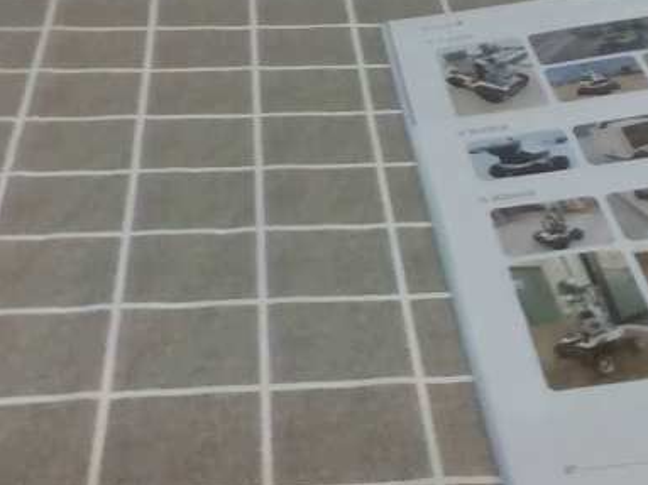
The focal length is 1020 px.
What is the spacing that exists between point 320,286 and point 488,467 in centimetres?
9.3

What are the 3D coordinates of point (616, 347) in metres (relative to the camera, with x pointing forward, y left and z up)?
(0.319, -0.093, -0.033)

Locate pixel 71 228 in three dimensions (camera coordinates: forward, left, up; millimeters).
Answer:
(379, 92, 5)

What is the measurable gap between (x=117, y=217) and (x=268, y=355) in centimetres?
9.4

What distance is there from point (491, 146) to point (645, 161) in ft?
0.198

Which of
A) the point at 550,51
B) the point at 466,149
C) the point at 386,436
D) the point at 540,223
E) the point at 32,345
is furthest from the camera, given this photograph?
the point at 550,51

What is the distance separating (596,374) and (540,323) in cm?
2.7

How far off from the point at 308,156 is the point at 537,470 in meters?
0.176

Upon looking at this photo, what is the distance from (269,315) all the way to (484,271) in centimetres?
7.6

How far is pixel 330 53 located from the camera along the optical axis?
1.577 ft

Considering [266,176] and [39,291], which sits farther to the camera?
[266,176]

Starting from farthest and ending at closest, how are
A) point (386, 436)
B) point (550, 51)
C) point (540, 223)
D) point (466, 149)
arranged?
point (550, 51), point (466, 149), point (540, 223), point (386, 436)

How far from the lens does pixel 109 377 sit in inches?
12.61

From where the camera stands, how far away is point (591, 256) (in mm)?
353

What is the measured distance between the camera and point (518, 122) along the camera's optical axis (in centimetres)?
42.3

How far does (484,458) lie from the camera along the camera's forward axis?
29.2 cm

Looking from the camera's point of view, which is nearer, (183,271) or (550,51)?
(183,271)

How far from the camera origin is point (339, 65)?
0.472 meters

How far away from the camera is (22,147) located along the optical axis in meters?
0.420

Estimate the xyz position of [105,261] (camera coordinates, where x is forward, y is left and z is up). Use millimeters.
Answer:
(364, 77, -7)

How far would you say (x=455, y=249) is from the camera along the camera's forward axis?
1.194 feet

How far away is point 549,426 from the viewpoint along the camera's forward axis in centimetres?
29.9

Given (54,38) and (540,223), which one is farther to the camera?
(54,38)
